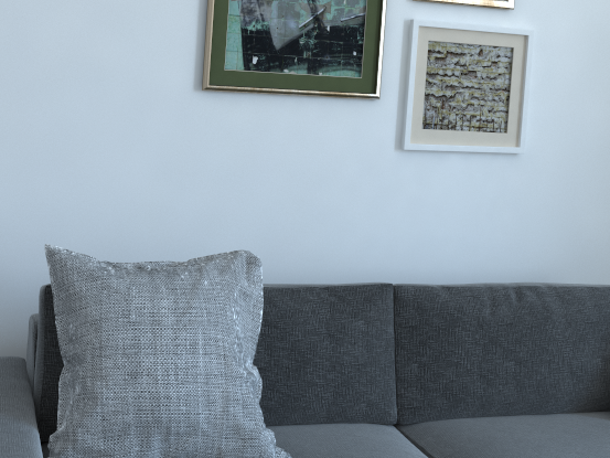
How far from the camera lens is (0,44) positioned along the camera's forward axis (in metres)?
2.60

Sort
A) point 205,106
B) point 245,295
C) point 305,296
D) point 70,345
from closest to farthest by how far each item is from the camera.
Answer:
point 70,345, point 245,295, point 305,296, point 205,106

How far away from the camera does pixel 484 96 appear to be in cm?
311

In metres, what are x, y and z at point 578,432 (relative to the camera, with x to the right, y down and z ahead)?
(0.73, 0.53, 2.69)

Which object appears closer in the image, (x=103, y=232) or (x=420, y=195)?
(x=103, y=232)

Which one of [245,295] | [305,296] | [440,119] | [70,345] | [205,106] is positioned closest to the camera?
[70,345]

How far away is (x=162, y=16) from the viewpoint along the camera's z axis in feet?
8.95

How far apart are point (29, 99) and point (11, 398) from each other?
82cm

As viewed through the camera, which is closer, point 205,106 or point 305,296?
point 305,296

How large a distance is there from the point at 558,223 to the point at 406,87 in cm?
73

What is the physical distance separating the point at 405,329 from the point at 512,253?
2.25 feet

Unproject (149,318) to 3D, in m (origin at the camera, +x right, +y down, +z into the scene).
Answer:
(-0.35, 0.20, 2.23)

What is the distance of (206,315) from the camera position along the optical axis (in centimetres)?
229

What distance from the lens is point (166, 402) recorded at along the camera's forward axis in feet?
7.13

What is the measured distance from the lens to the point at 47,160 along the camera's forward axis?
270 centimetres

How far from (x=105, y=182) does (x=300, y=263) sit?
0.65 meters

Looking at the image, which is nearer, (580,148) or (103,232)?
(103,232)

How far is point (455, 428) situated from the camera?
8.76ft

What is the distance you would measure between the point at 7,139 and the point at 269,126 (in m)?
0.76

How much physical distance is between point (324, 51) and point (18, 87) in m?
0.90

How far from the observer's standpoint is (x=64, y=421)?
7.19ft

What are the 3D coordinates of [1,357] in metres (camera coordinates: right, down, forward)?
(-0.80, 0.33, 2.60)

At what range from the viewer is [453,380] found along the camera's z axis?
108 inches
